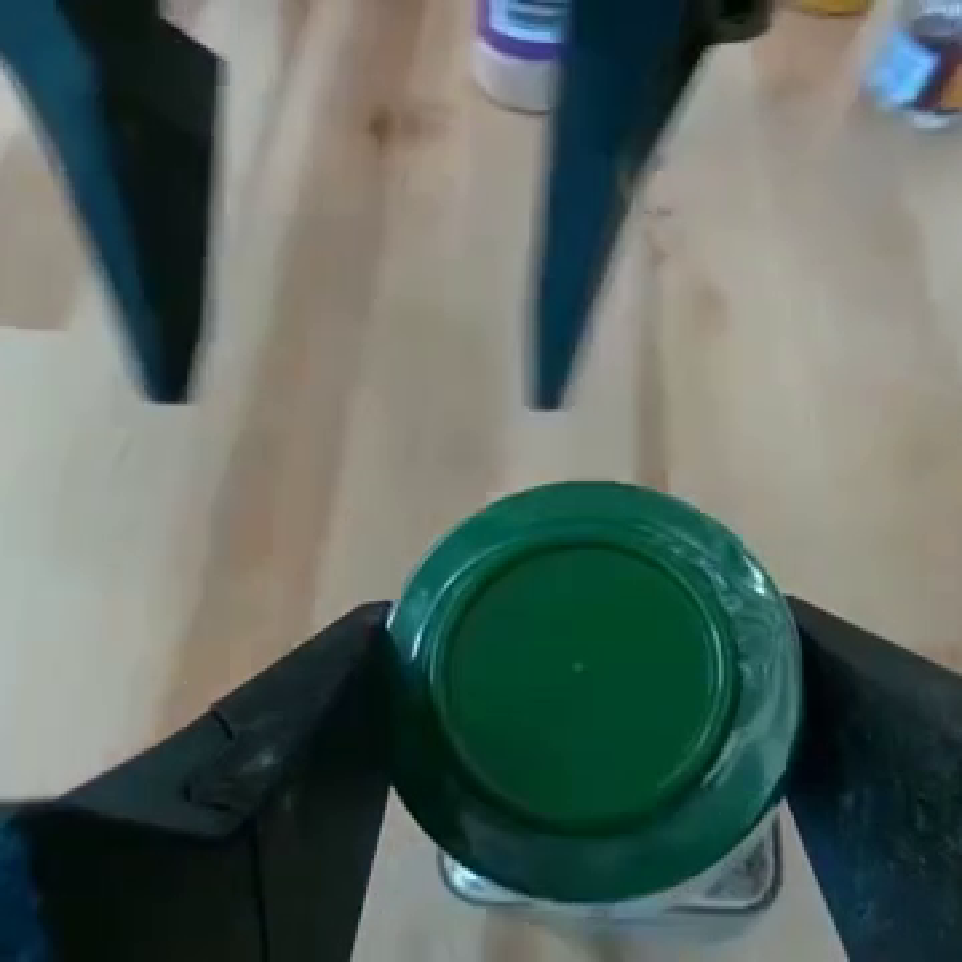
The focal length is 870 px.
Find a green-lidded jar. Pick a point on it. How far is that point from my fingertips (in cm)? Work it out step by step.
Where the fingertips would meet: at (572, 638), depth ≈ 11.0 cm
Green-lidded jar: at (597, 639), depth ≈ 8.8 cm
Ahead = object depth - fingertip depth = 8.8 - 11.0 = -2.2 cm
Right of the fingertips ≈ 0.1 cm
Down from the fingertips ≈ -0.3 cm
Straight-line distance = √(ahead² + right² + down²) = √((-2.2)² + 0.1² + (-0.3)²) = 2.2 cm
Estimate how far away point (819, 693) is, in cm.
8.7
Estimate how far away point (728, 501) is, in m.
0.230
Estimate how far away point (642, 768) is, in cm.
8.2
